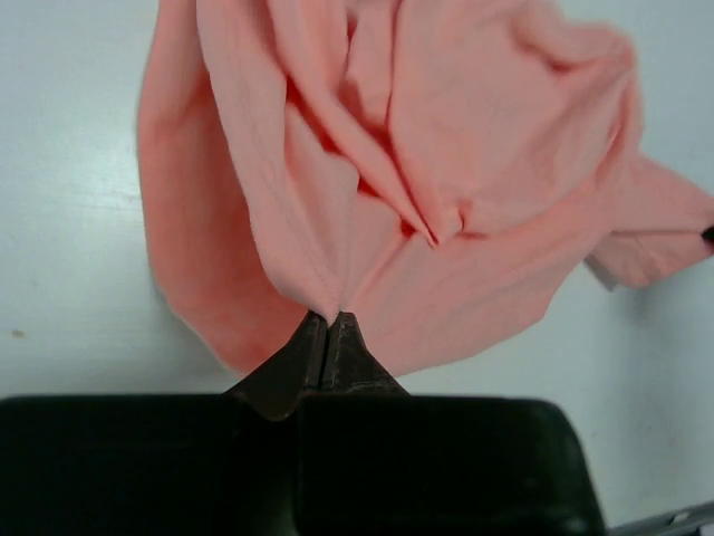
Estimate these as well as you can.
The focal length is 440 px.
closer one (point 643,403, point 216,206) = point 216,206
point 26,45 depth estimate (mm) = 250
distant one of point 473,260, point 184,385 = point 473,260
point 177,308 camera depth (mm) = 277
